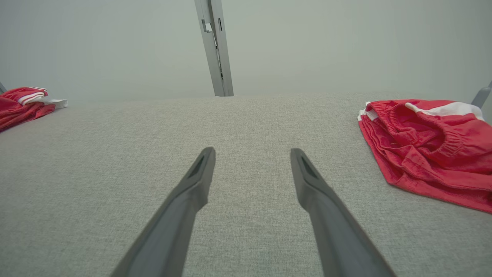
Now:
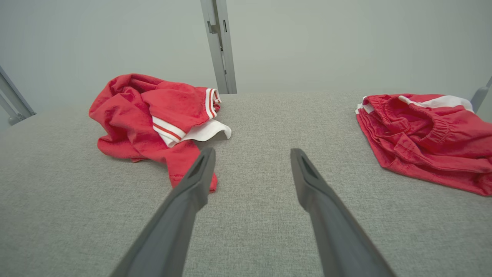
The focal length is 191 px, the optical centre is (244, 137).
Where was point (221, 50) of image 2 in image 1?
[216, 47]
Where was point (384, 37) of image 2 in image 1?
[385, 36]
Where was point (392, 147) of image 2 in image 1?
[399, 162]
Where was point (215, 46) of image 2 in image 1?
[209, 44]
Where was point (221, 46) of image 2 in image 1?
[217, 44]
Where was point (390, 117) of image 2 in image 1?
[396, 126]
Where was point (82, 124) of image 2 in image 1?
[68, 131]
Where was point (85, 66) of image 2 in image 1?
[76, 66]
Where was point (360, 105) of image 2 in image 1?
[363, 111]
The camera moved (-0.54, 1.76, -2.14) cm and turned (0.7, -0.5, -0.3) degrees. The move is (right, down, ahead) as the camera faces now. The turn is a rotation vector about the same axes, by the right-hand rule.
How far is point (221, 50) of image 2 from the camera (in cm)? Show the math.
Same point in image 1: (216, 47)
Lens distortion: small
With the camera's turn undone = (216, 47) rotated by (-0.7, 0.5, 0.3) degrees = (218, 50)
Shift in x = 218 − 221 = -3 px, too small to triangulate
Depth ≈ 68.4 cm
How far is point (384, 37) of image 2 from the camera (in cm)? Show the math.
Same point in image 1: (385, 36)
Lens distortion: small
With the camera's turn undone = (385, 36) rotated by (-0.7, 0.5, 0.3) degrees = (387, 39)
Shift in x = 387 − 384 = 3 px, too small to triangulate
Depth ≈ 59.9 cm
